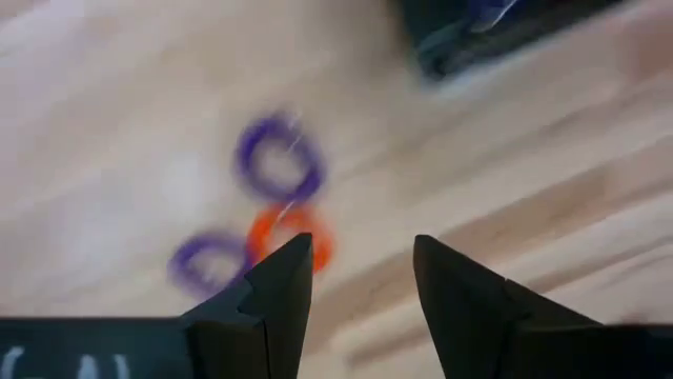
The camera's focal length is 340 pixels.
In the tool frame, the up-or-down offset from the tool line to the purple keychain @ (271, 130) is 2cm up.
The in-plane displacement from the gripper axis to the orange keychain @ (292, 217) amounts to 4cm left and 4cm down.
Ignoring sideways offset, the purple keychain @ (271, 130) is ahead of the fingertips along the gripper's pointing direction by 11cm.
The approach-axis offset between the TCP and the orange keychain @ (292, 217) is 11cm.
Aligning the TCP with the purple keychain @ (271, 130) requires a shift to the left.
